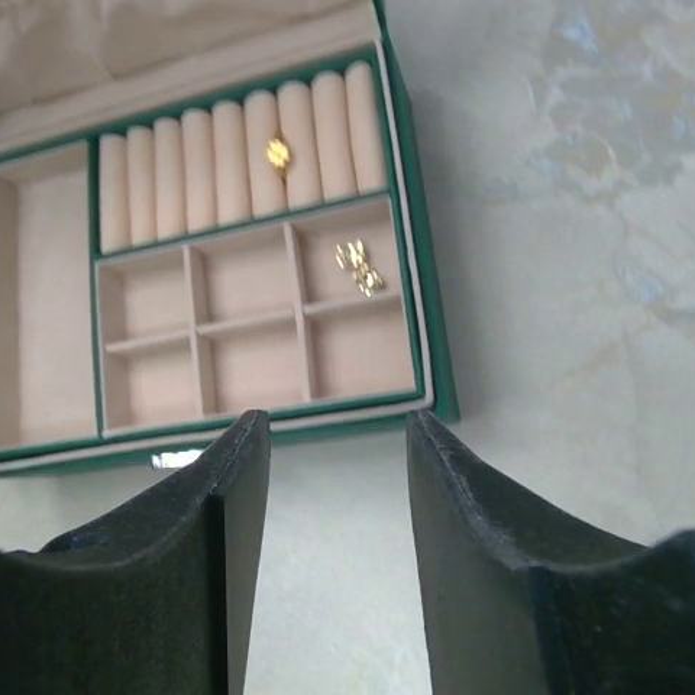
<question>Starting from the centre of the picture, which direction leads away from the green jewelry box near (206, 283), right or left?</question>
<answer>right</answer>
<question>To drag the green jewelry box near (206, 283) toward the centre of the photo, which way should it be pulled, right or left?</question>
<answer>right</answer>
